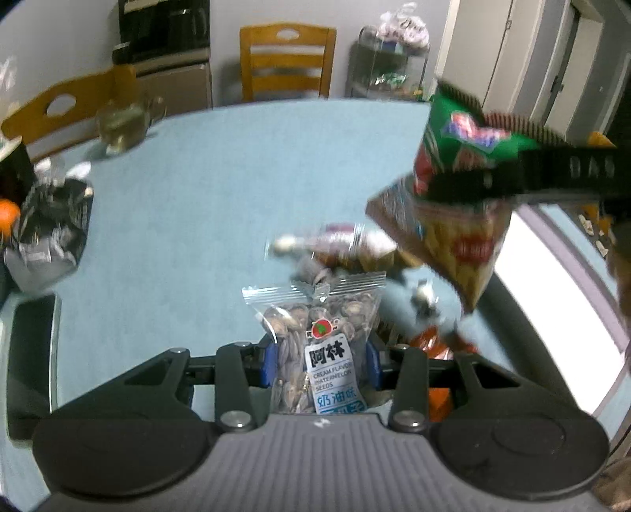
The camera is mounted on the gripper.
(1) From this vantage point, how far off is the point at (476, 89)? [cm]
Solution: 210.3
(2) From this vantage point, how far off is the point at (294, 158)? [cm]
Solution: 43.0
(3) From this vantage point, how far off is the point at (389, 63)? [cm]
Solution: 131.1
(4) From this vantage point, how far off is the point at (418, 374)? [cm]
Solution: 7.7
